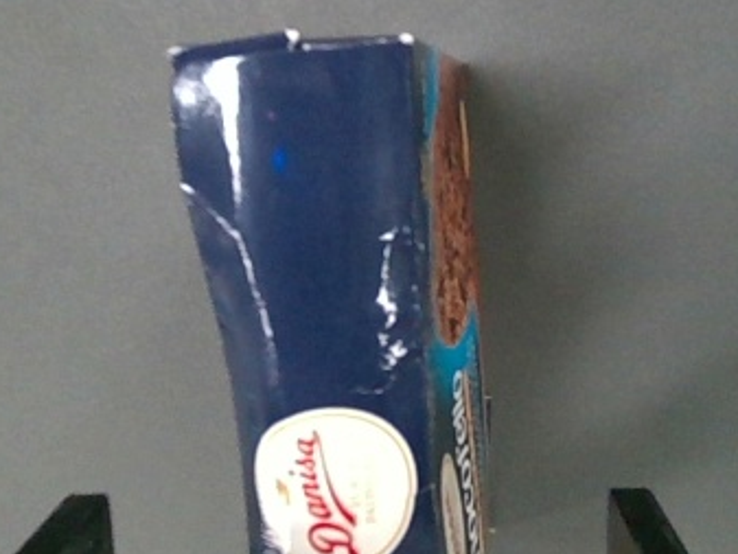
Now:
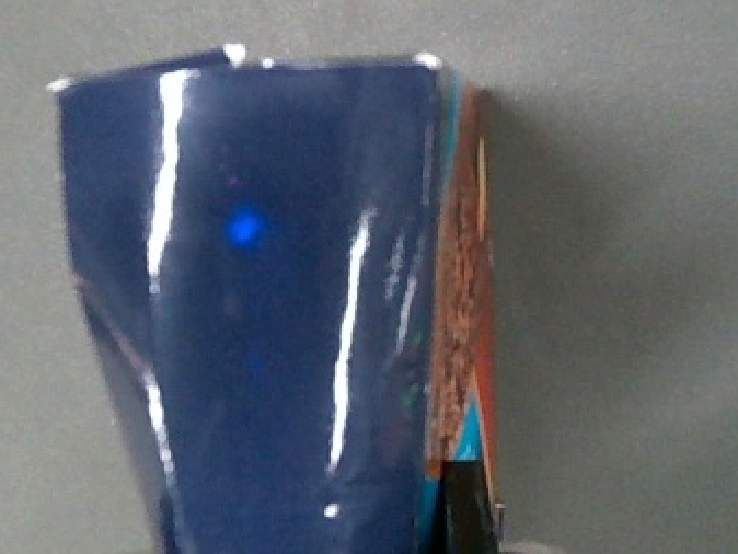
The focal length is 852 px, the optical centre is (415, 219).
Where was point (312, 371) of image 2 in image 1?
moved
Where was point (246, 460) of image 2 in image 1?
moved
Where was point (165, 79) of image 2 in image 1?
moved
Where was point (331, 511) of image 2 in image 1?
moved
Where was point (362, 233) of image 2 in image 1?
moved
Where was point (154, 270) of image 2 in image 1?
moved
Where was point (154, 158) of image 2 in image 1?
moved
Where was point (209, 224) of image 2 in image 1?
moved
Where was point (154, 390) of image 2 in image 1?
moved
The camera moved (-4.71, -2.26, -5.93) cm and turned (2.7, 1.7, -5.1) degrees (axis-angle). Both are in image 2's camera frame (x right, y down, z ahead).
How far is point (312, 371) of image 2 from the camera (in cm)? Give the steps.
Match in image 1: it moved, so can't triangulate
Estimated depth ≈ 10.5 cm
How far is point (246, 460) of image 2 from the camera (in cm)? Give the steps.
Match in image 1: it moved, so can't triangulate
Estimated depth ≈ 10.3 cm
